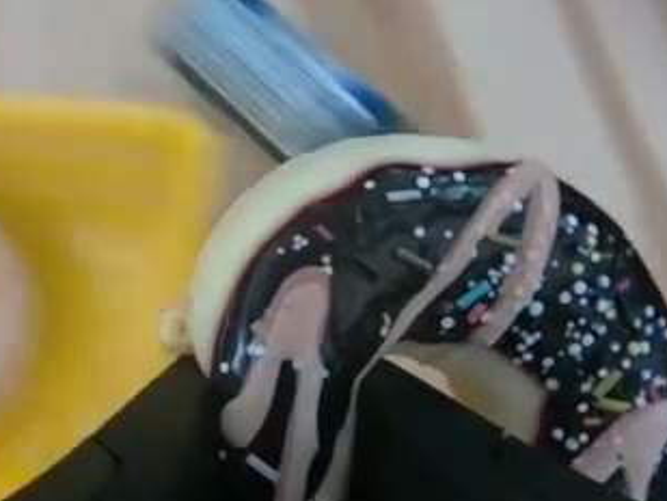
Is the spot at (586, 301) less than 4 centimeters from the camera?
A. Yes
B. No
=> B.
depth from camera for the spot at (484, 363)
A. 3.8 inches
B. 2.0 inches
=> A.
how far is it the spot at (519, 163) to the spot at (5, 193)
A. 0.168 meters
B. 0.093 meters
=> A.
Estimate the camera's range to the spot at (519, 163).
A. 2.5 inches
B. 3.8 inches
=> B.
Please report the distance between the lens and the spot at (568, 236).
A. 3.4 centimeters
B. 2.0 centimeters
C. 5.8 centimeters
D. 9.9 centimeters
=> D.
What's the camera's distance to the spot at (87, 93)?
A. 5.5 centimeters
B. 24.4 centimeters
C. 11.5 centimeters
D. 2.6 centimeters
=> B.
